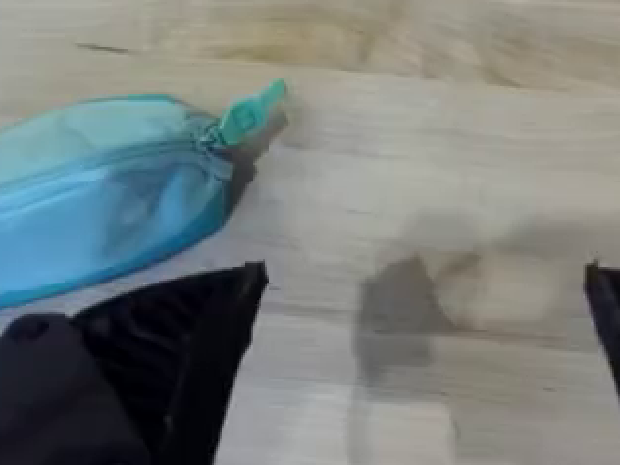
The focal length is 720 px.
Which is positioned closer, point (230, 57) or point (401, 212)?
point (401, 212)

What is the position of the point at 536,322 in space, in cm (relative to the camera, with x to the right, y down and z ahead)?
(11.8, 4.7, 36.2)

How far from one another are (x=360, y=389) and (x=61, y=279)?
0.162 meters

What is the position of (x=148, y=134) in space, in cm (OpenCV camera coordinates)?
(-7.2, -4.5, 34.0)

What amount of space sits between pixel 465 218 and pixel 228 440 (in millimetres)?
173

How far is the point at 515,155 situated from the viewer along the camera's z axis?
1.216ft

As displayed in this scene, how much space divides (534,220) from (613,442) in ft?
0.395

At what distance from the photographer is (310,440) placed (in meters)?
0.384

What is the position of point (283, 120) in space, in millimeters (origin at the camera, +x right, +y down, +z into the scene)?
(-14, -62, 400)

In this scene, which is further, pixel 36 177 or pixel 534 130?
pixel 534 130

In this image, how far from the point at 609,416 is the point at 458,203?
0.135m

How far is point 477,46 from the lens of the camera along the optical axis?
1.244ft

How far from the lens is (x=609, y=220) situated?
14.08 inches

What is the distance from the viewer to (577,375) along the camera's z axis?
356 millimetres

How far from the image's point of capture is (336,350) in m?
0.385

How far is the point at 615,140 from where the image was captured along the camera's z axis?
360 mm

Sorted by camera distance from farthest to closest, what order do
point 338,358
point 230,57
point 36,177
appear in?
point 230,57 > point 338,358 > point 36,177

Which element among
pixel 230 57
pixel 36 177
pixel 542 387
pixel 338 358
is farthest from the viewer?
pixel 230 57

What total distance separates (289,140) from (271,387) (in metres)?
0.133

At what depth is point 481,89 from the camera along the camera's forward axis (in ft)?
1.237

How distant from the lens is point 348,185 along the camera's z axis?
0.389m

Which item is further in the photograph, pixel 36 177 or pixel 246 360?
pixel 246 360

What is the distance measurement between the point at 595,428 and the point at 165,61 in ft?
1.003
